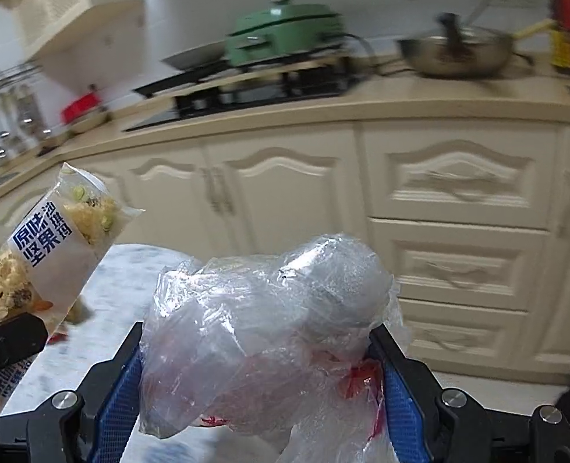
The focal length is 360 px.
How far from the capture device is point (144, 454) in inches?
8.12

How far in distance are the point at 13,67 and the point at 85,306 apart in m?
1.738

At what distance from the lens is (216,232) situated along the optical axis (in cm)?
100.8

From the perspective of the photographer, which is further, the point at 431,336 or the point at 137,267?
the point at 431,336

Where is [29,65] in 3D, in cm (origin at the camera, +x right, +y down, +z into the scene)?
(-131.9, -88.5, 138.5)

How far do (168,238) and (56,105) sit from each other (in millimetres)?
1187

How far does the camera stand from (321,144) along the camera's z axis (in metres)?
0.710

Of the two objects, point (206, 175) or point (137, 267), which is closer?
point (137, 267)

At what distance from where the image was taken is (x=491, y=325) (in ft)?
2.457

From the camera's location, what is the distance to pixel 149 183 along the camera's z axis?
3.359 ft

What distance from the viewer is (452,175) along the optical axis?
617mm

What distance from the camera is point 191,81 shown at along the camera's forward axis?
3.055 feet

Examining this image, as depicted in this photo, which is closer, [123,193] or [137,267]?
[137,267]

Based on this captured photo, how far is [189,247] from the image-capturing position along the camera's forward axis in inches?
43.67

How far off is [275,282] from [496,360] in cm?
95.1

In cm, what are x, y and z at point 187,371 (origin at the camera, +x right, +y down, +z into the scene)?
(-2.5, 3.7, 8.7)

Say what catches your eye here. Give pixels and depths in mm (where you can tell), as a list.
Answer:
- wok (455, 52): 613 mm
- crumpled clear plastic bag (269, 346)

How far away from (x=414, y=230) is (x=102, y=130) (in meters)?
1.303
